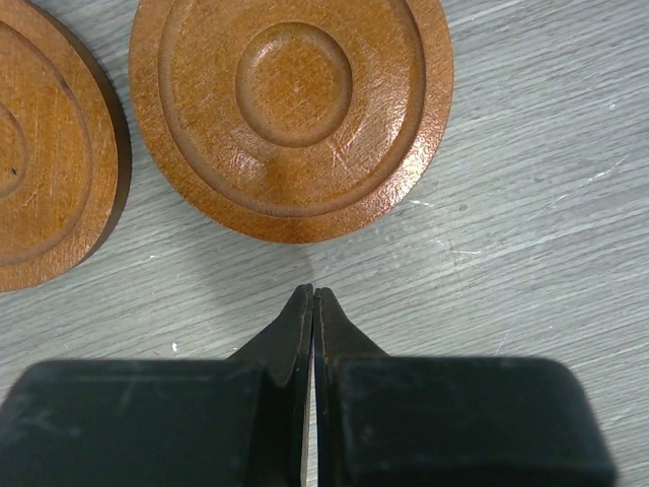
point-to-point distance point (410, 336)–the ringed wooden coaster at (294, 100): 10.8 centimeters
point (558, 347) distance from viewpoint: 17.7 centimeters
